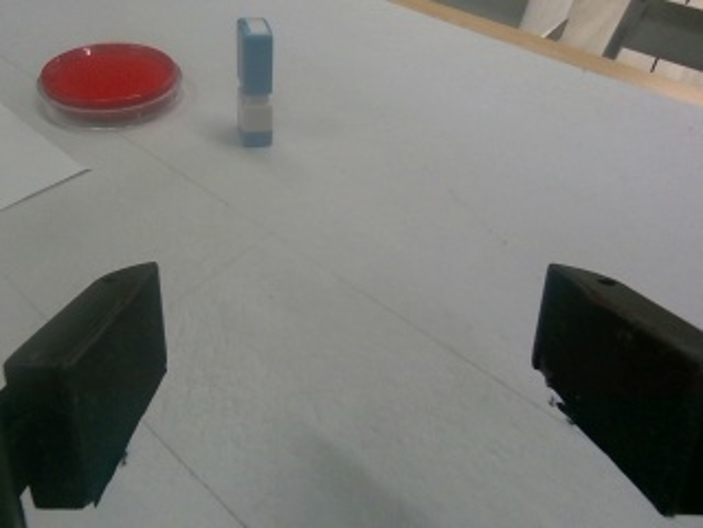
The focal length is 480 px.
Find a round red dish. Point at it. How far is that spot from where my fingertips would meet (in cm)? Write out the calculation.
Where the fingertips would meet: at (344, 291), depth: about 11.2 cm
Round red dish: at (104, 82), depth: about 27.2 cm
Ahead = object depth - fingertip depth = 27.2 - 11.2 = 16.0 cm
Right of the fingertips: about -12.5 cm
Down from the fingertips: about -11.0 cm
Distance = sqrt(ahead^2 + right^2 + down^2) = sqrt(16.0^2 + (-12.5)^2 + (-11.0)^2) = 23.1 cm
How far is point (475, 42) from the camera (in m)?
0.382
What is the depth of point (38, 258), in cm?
19.5
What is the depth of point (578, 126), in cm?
30.1
